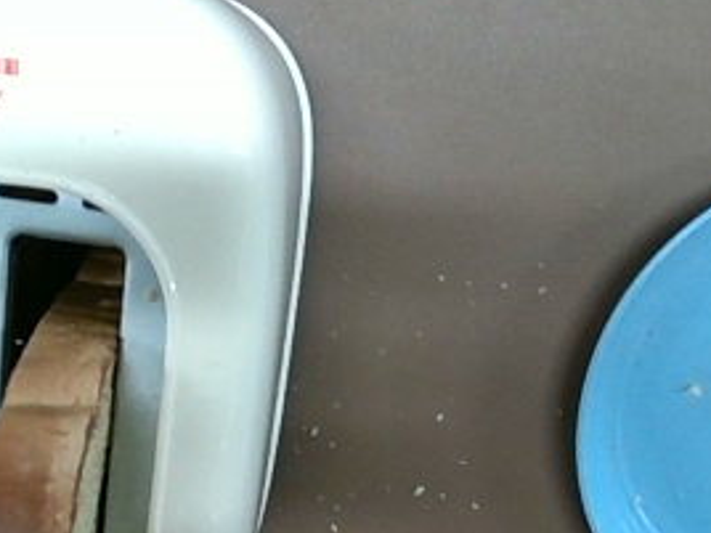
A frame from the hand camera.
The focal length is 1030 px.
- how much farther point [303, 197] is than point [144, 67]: 14.4 centimeters
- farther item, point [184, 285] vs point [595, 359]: Point [595, 359]
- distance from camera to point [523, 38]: 36.9 centimeters
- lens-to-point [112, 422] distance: 22.5 centimeters
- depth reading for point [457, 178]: 37.6 centimeters
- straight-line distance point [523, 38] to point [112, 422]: 21.5 centimeters
